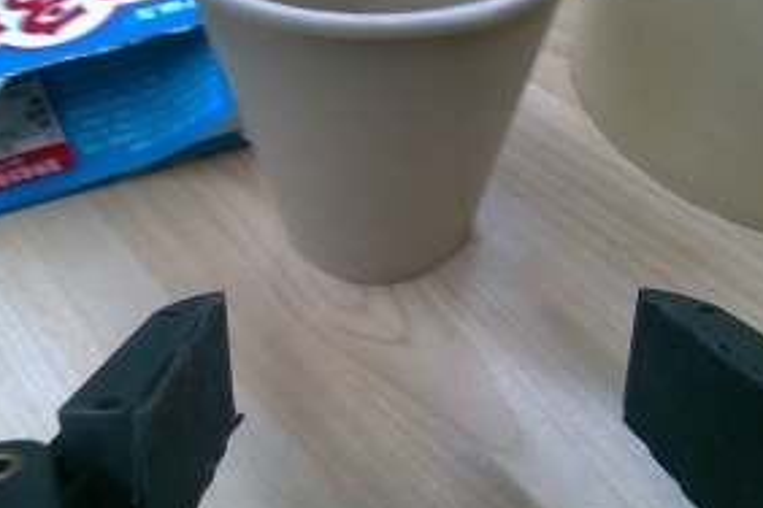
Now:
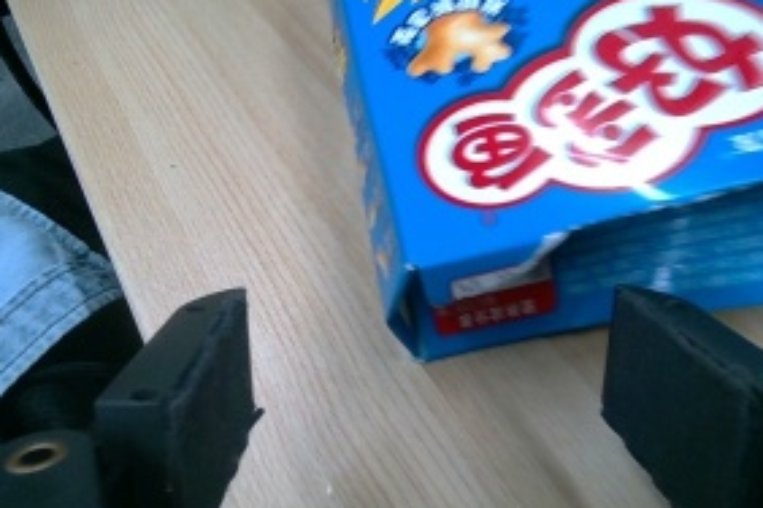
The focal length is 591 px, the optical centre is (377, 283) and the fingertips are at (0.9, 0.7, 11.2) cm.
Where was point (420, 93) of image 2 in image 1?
out of view
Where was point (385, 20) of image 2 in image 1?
out of view
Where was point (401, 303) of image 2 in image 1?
out of view
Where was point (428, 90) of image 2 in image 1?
out of view
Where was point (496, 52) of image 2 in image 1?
out of view
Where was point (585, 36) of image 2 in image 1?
out of view
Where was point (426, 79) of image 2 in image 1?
out of view
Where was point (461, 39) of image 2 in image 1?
out of view
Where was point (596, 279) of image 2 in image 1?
[104, 139]
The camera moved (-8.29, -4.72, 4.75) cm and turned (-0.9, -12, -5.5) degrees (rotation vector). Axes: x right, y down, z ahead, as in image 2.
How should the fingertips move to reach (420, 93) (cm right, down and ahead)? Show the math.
Match in image 1: out of view, so can't triangulate
Estimated depth ≈ 12.0 cm
Right of the camera = (x − centre x) × depth / focal length = (420 − 377) × 12.0 / 591 = 0.9 cm
Down from the camera = (y − centre y) × depth / focal length = (93 − 283) × 12.0 / 591 = -3.9 cm
Offset = (right, down, depth) − fingertips = (0.9, -3.9, 12.0) − (0.9, 0.7, 11.2) = (0.0, -4.6, 0.8) cm
Between the fingers? no
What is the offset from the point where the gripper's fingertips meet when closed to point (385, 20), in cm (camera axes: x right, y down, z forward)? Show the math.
Match in image 1: out of view, so can't triangulate
Estimated depth ≈ 13.4 cm
Right of the camera = (x − centre x) × depth / focal length = (385 − 377) × 13.4 / 591 = 0.2 cm
Down from the camera = (y − centre y) × depth / focal length = (20 − 283) × 13.4 / 591 = -6.0 cm
Offset = (right, down, depth) − fingertips = (0.2, -6.0, 13.4) − (0.9, 0.7, 11.2) = (-0.7, -6.7, 2.2) cm
Between the fingers? no
